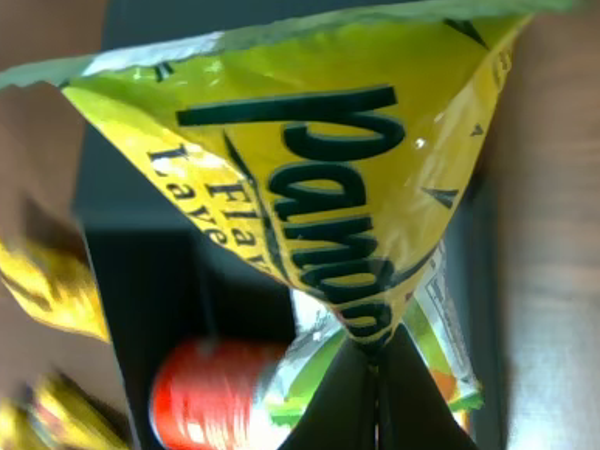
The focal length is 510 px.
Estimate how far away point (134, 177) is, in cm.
24.3
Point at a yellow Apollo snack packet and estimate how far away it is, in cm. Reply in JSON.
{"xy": [48, 280], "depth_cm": 34.8}
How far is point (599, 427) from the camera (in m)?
0.276
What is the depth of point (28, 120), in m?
0.359
